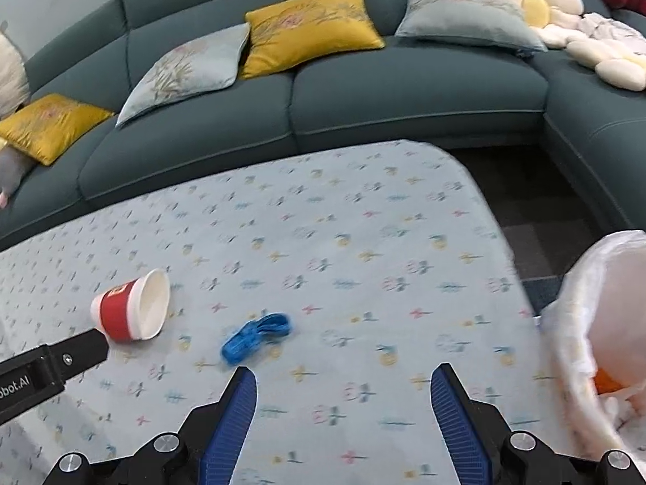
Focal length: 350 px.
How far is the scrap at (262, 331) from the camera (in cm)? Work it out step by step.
Physical size ≈ 6.9 cm
Edges: (221, 356), (287, 317)
Size in the image = √((287 − 221)² + (356 − 317)²) = 77 px
Depth = focal length × physical size ÷ size in the image = 350 × 6.9 ÷ 77 = 31.4 cm
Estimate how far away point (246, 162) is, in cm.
86.2
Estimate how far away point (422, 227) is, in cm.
36.4
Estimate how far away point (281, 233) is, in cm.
39.4
